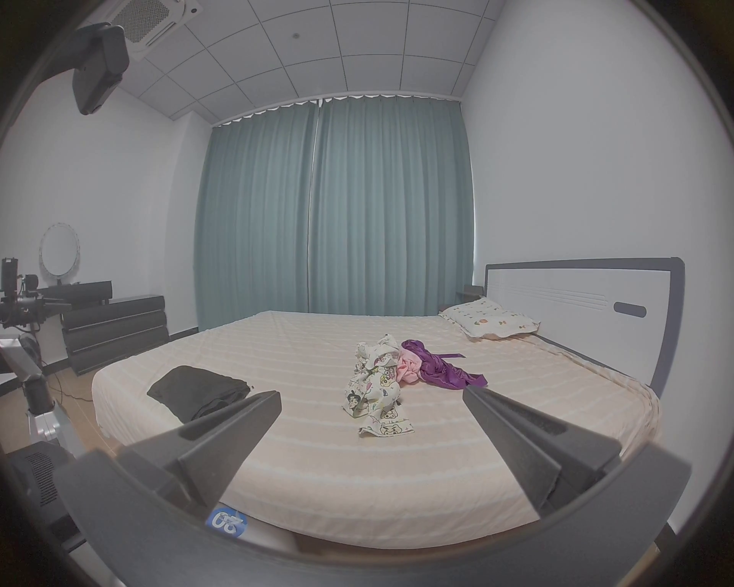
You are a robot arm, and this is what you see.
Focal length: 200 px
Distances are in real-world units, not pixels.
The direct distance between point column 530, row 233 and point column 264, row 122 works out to three hundred three centimetres.
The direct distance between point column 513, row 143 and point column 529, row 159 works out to twenty-five centimetres.
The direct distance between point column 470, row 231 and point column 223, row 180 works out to two hundred ninety-seven centimetres.
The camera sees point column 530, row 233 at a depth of one hundred one centimetres.
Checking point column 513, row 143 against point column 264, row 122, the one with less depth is point column 513, row 143.
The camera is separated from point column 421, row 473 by twenty-eight centimetres.
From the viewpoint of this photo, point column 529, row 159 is ninety centimetres away.
